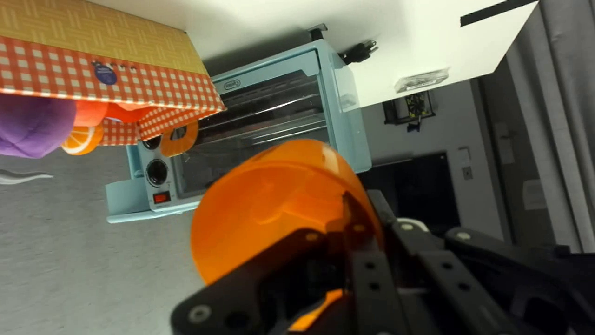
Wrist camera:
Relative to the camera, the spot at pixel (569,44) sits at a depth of 1.89 m.
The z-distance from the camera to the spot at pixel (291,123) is 0.49 m.
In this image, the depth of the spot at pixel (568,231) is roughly 2.12 m.
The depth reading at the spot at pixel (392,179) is 3.81 m.
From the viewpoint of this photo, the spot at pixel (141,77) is 0.32 m away.
